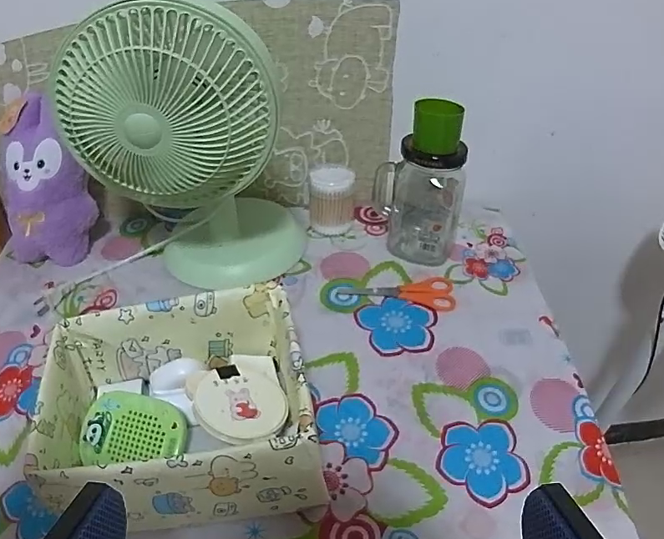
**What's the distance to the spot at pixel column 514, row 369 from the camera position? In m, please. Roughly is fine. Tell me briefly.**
0.48 m from the camera.

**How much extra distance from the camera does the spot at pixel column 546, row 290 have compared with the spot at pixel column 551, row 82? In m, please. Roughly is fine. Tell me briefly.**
Around 0.22 m deeper.

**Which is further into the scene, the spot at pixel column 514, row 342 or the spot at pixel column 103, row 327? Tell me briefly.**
The spot at pixel column 514, row 342, it's more distant.

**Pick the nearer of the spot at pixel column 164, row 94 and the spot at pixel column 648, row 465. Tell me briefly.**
Should be the spot at pixel column 164, row 94.

